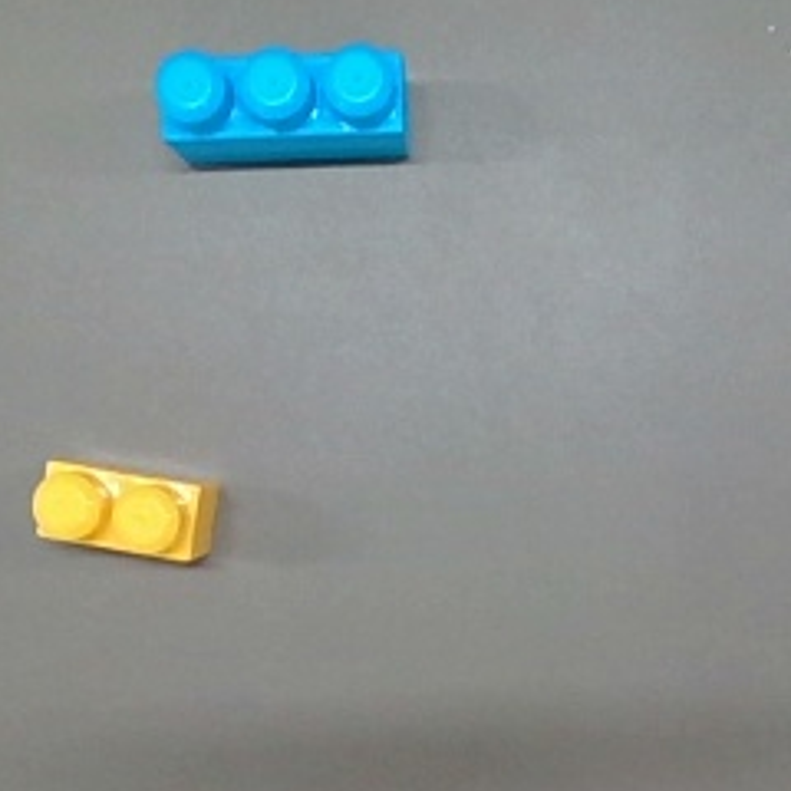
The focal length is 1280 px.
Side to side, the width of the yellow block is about 3.3 centimeters.
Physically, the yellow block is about 7.0 centimeters in length.
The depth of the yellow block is 49.7 centimeters.
